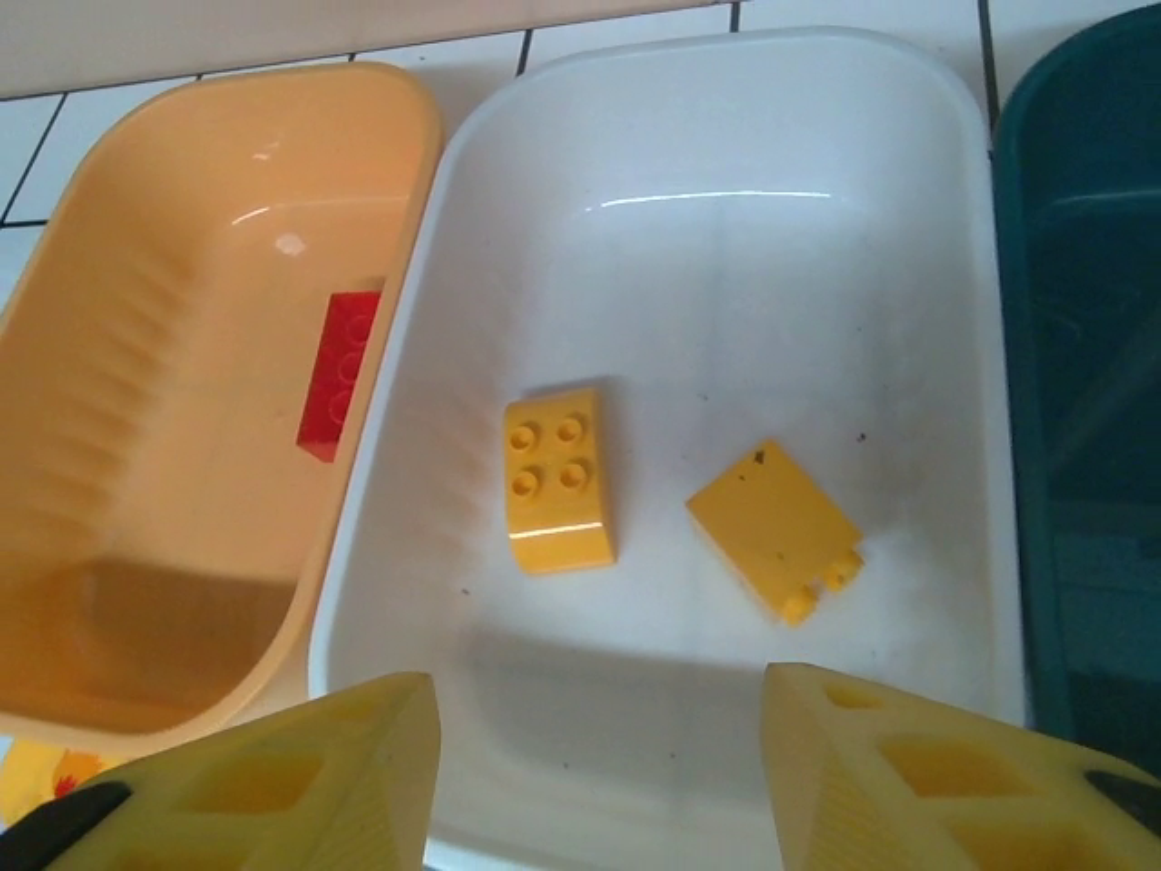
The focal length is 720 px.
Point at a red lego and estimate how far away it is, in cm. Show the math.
Location: (338, 372)
Edges: (311, 452), (357, 291)
Size in pixels = sqrt((357 - 311)^2 + (452 - 291)^2) = 167 px
Actual size ≈ 6.5 cm
Depth = focal length * actual size / size in pixels = 720 * 6.5 / 167 = 28.0 cm
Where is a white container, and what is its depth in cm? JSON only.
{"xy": [728, 236], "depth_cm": 27.1}
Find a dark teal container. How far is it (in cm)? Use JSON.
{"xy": [1087, 363], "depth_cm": 22.2}
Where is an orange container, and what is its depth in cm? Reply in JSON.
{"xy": [182, 454], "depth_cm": 29.8}
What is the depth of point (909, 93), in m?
0.21
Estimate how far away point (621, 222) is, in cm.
28.3
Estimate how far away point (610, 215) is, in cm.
28.4
